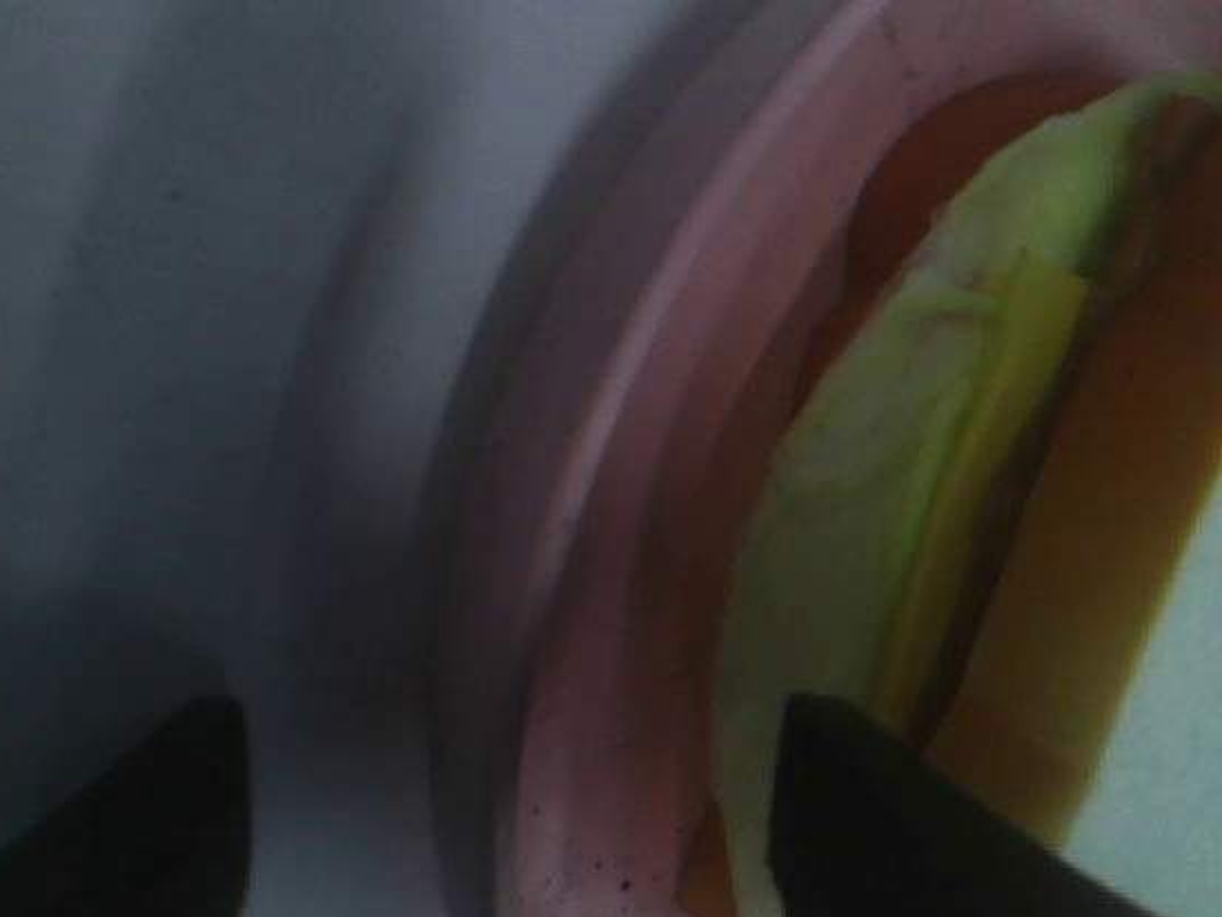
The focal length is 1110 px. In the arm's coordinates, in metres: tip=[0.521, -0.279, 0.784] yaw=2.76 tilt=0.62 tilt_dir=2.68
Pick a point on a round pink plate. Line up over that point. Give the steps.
Round pink plate: at (566, 671)
Spot straight below the gripper: (439, 716)
Offset right in the picture: about 0.022 m
Offset up in the picture: about -0.004 m
Picture right, in the arm's axes = (cos(yaw), sin(yaw)) = (cos(2.76), sin(2.76)) = (-0.928, 0.372)
Picture up, in the arm's axes = (-sin(yaw), cos(yaw)) = (-0.372, -0.928)
Move = offset right * picture right + offset up * picture up = 0.022 * (-0.928, 0.372) + (-0.004) * (-0.372, -0.928) = (-0.019, 0.012) m
Goal = tip + move = (0.521, -0.279) + (-0.019, 0.012) = (0.502, -0.267) m
Distance to move = sqrt((-0.019)^2 + 0.012^2) = 0.022 m
Lined up before the move (within 0.02 m)? 0.022 >= 0.02, so no
